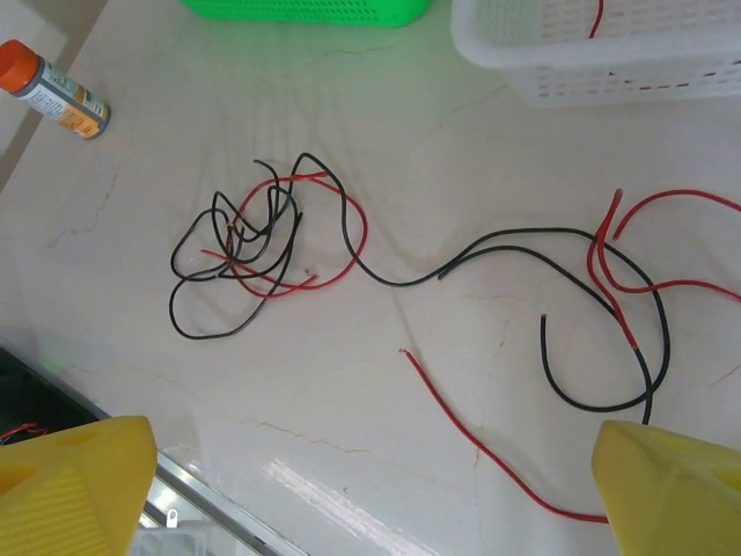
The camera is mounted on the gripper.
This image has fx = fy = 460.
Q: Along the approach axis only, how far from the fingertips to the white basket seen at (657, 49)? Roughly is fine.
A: 19 cm or so.
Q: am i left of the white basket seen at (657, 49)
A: yes
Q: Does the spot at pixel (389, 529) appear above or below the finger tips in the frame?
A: The spot at pixel (389, 529) appears below the finger tips in the frame.
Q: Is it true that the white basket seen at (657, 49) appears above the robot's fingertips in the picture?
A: Yes.
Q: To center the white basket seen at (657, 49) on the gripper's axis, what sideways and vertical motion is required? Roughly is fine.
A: Move 14 cm to the right and 7 cm up.
